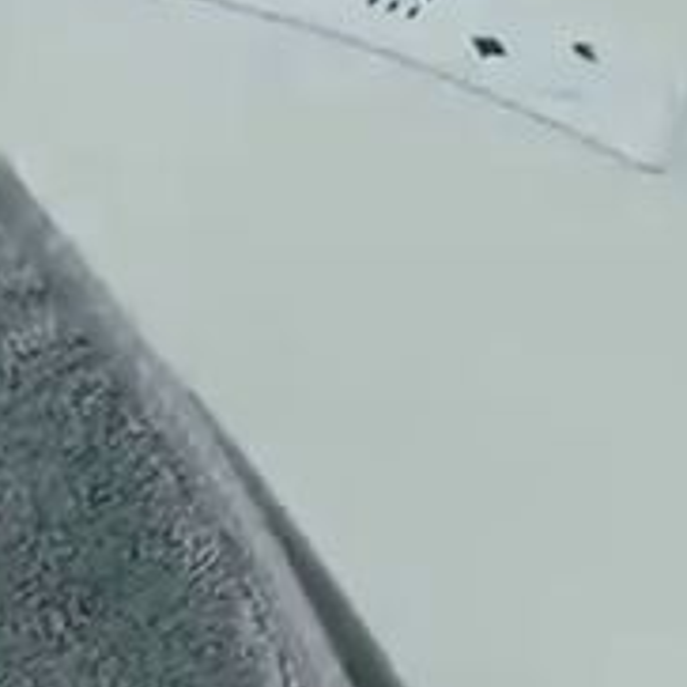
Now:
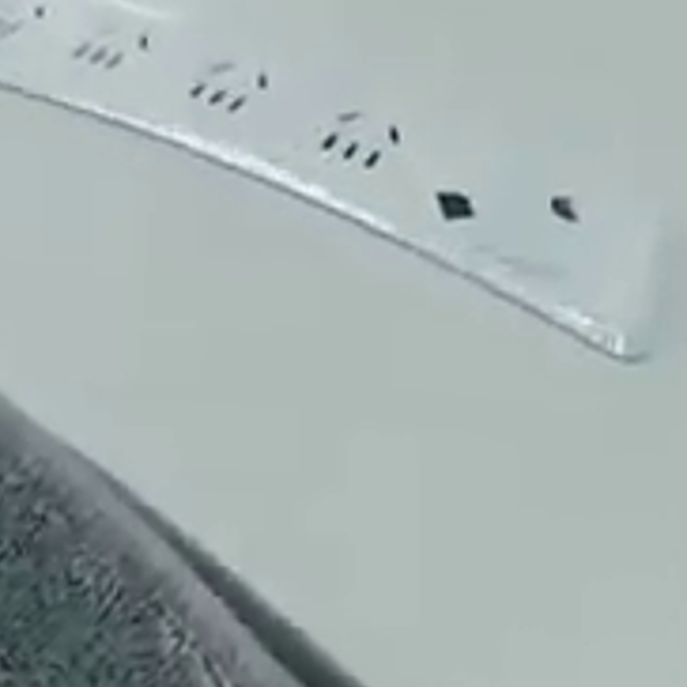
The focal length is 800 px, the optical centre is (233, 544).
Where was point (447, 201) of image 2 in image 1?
[481, 44]
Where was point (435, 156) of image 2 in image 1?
[469, 7]
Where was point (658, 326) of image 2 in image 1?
[677, 145]
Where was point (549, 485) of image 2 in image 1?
[595, 262]
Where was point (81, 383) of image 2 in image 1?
[177, 188]
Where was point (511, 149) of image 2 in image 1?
[532, 5]
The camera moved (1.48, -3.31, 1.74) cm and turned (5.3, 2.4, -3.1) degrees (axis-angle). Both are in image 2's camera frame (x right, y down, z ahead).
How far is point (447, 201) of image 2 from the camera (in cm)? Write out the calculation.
In image 1: (481, 44)
Lens distortion: too large to triangulate
Estimated depth ≈ 18.7 cm
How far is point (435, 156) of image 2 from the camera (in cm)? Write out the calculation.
In image 1: (469, 7)
Lens distortion: too large to triangulate
Estimated depth ≈ 19.5 cm
